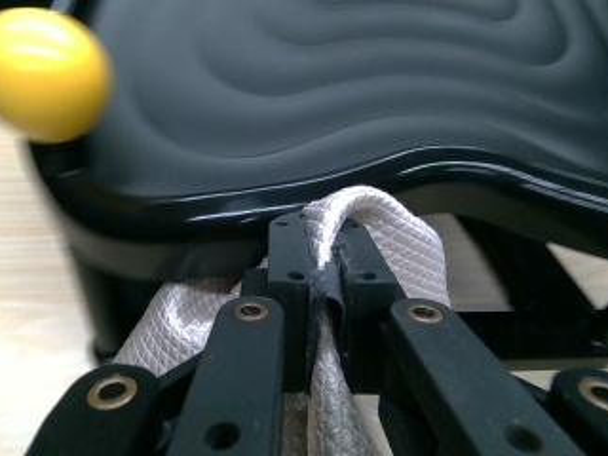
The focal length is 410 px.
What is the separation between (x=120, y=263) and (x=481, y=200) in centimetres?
11.8

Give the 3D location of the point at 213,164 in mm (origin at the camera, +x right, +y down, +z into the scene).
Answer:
(-31, -22, 139)

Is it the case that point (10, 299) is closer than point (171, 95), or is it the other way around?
point (171, 95)

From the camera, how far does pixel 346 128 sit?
0.150 meters

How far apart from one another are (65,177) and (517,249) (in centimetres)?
26.5

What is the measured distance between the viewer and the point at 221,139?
0.146 m

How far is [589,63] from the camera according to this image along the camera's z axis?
186mm

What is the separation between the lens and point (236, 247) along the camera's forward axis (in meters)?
0.108

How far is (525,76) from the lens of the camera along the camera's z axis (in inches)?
6.90

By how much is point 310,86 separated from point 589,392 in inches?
5.22

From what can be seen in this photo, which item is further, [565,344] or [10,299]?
[565,344]

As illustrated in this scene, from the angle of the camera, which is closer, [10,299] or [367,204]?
[367,204]

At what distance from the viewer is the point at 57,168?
0.126 meters

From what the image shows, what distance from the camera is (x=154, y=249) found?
4.68 inches

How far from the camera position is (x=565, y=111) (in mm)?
171

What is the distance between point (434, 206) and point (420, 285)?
3.4 centimetres

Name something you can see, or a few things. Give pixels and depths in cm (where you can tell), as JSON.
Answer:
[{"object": "cloth", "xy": [394, 236], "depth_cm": 11.1}, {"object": "yellow ball", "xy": [33, 73]}]

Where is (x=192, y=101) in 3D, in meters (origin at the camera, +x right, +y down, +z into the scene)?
(-0.042, -0.048, 0.153)
